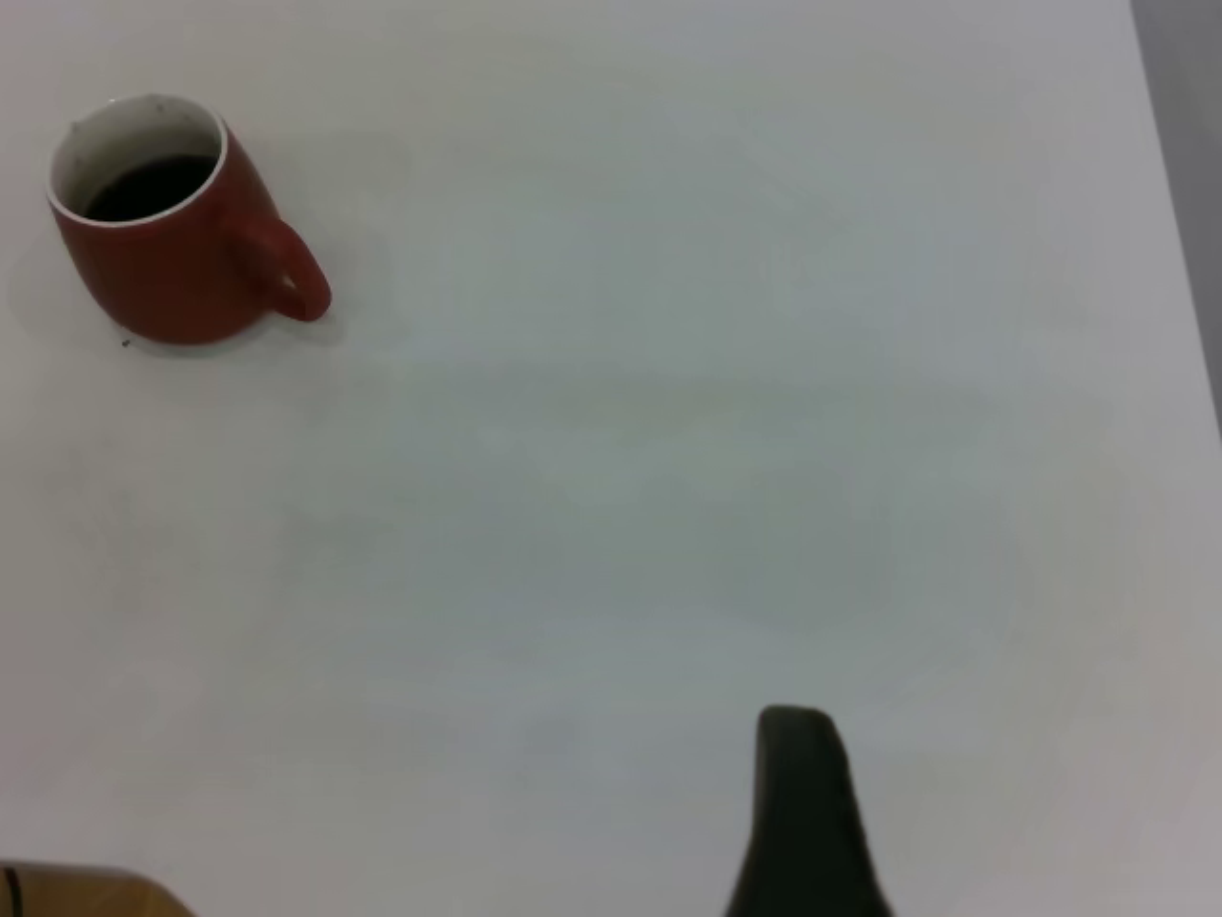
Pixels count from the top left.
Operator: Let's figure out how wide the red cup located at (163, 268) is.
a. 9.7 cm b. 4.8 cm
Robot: a.
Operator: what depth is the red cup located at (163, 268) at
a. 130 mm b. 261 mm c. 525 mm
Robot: c.
